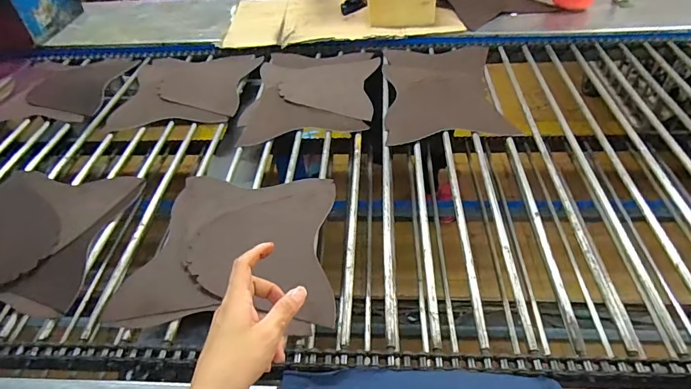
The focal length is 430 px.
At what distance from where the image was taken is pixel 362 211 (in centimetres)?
108.5

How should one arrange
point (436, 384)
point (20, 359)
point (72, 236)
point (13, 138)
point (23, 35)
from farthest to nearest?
1. point (23, 35)
2. point (13, 138)
3. point (72, 236)
4. point (20, 359)
5. point (436, 384)

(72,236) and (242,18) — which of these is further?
(242,18)

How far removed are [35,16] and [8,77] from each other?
20.8cm

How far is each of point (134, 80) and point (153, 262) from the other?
59.5cm

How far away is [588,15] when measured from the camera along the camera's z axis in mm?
1227

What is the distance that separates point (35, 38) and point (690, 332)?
65.74 inches

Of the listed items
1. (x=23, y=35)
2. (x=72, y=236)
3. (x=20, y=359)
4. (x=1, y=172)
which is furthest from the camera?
(x=23, y=35)

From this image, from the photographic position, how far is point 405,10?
3.516ft

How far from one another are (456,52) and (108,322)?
2.986 ft

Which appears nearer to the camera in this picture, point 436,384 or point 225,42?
point 436,384

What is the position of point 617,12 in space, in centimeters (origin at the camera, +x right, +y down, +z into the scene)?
(75.3, -50.2, 117.9)

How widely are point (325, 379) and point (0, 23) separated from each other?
117.7cm

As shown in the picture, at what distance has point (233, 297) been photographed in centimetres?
36.5

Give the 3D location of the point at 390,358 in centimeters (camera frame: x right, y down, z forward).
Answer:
(5.5, 19.9, 51.8)

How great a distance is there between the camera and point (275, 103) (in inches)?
36.07

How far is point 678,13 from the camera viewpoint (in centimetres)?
115.6

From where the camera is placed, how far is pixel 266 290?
416mm

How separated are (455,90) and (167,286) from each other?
692mm

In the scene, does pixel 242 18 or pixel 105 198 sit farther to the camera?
pixel 242 18

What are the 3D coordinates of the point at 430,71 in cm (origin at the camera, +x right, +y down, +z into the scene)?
(19.7, -28.4, 98.6)

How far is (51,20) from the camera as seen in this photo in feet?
3.901

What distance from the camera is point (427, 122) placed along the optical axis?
0.862m
